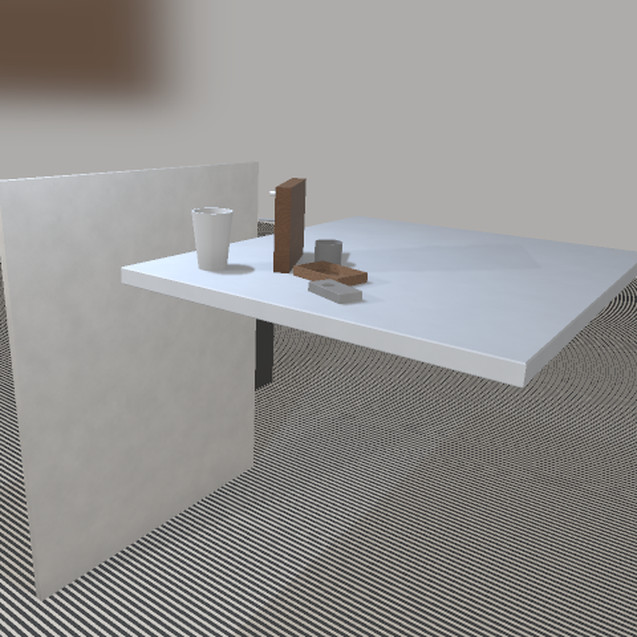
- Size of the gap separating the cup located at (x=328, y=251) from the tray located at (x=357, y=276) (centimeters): 2.3 cm
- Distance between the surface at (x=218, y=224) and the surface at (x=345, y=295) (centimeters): 26.2 cm
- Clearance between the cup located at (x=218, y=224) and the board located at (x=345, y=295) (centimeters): 17.9 cm
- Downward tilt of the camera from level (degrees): 18°
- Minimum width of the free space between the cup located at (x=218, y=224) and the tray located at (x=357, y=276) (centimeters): 11.5 cm
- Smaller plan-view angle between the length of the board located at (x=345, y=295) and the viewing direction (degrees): 36°
